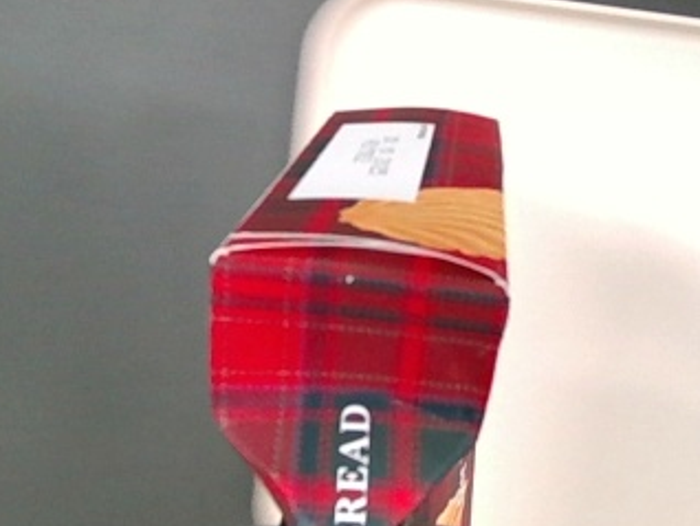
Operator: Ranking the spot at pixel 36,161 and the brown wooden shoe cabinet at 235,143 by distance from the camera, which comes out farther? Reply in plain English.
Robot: I can't see the brown wooden shoe cabinet here.
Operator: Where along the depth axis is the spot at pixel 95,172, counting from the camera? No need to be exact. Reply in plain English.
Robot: The camera is 382 millimetres from the spot at pixel 95,172.
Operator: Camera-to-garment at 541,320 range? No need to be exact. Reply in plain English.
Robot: The camera can't see the garment from here.
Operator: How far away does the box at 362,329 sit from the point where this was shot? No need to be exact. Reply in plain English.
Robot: Looks like 119 millimetres.
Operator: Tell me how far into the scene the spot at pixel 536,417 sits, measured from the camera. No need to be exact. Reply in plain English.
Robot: Looks like 381 millimetres.
